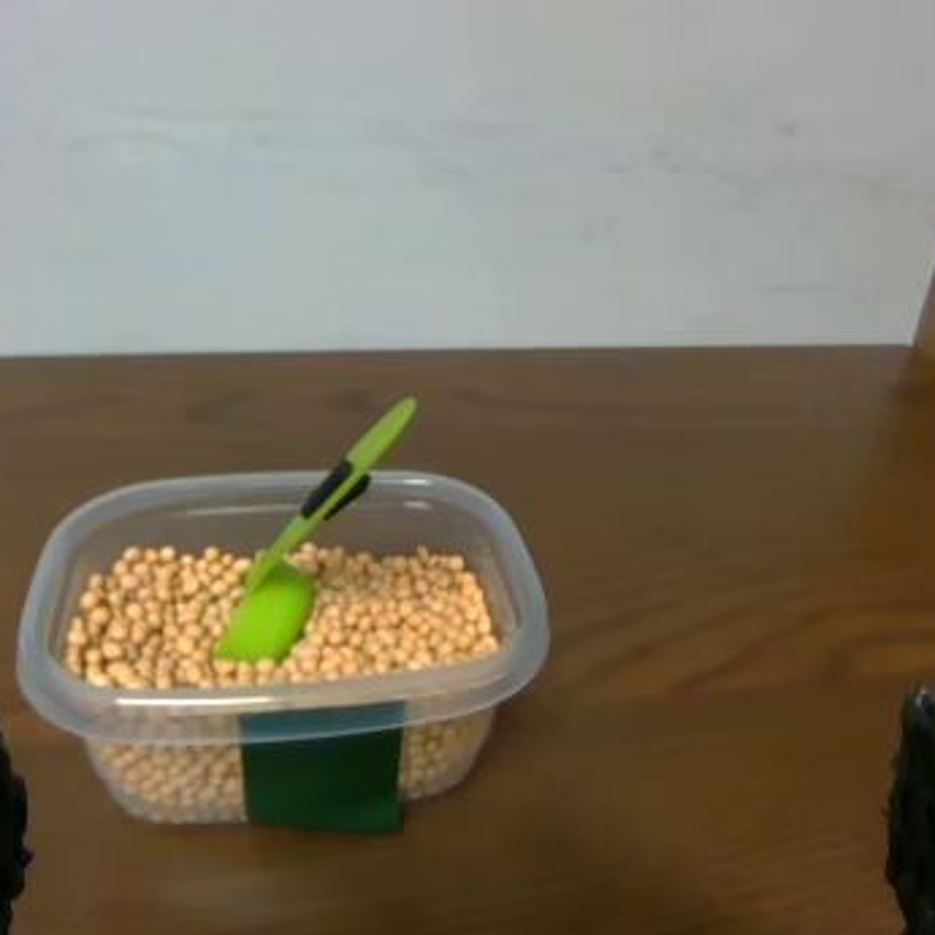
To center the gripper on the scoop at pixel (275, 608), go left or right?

left

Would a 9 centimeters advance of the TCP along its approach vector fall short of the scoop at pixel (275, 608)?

yes

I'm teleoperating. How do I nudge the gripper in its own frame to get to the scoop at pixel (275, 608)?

left 5.9 centimeters, down 9.7 centimeters, forward 19.1 centimeters

